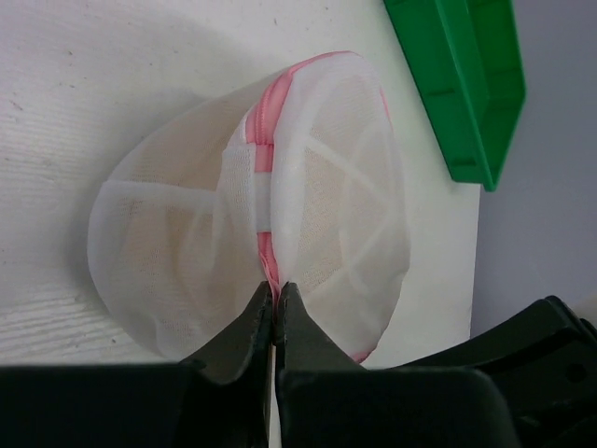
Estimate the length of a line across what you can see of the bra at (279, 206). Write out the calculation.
Physical size ≈ 17.8 cm
Opposite edges: (93, 206), (405, 206)
Size in pixels = 405 − 93 = 312 px
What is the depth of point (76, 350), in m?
0.207
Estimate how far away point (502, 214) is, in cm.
69.5
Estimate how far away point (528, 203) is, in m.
0.666
